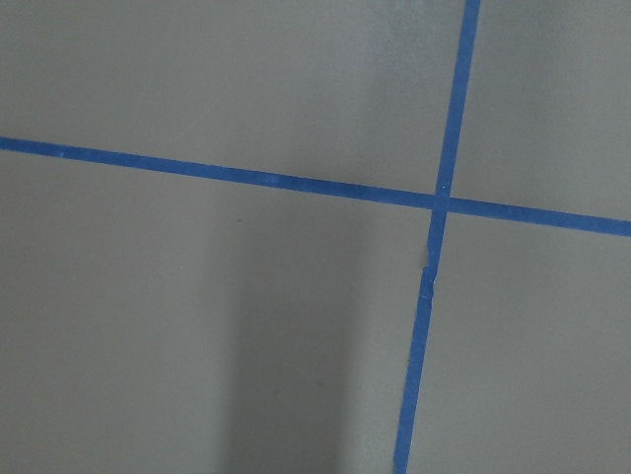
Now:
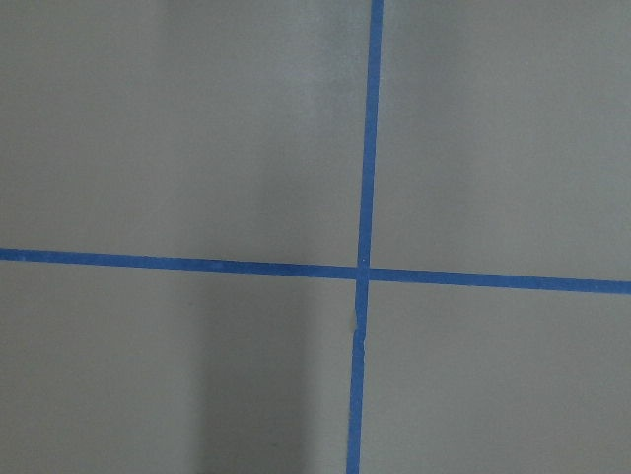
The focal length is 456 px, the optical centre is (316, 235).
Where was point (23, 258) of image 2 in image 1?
[61, 154]
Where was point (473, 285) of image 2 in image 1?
[574, 228]
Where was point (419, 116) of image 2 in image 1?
[531, 17]
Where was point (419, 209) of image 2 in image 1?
[518, 132]
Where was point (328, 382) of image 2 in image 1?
[388, 323]
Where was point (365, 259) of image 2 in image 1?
[445, 186]
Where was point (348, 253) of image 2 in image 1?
[426, 179]
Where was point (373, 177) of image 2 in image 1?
[465, 89]
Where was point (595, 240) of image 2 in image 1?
out of view
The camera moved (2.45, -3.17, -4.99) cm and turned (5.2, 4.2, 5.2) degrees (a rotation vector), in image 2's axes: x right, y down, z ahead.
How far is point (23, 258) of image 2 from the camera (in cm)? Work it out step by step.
In image 1: (61, 154)
Lens distortion: small
Corrected for the turn = (61, 154) rotated by (-5.2, -4.2, -5.2) degrees = (13, 219)
Shift in y = 219 - 258 = -39 px
Pixels from centre = 219 - 235 = -16 px
Depth = (focal length * move down - pixels from centre * move ahead) / shift = (456 * (-3.17) - (-16) * (-4.99)) / (-39) = (-1445.52 - 79.84) / (-39) = -1525.36 / (-39) = 39.1 cm
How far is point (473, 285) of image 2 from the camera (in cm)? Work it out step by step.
In image 1: (574, 228)
Lens distortion: small
Corrected for the turn = (574, 228) rotated by (-5.2, -4.2, -5.2) degrees = (532, 248)
Shift in x = 532 - 473 = 59 px
Pixels from centre = 532 - 316 = 216 px
Depth = (focal length * move right - pixels from centre * move ahead) / shift = (456 * 2.45 - 216 * (-4.99)) / 59 = (1117.2 - (-1077.84)) / 59 = 2195.04 / 59 = 37.2 cm
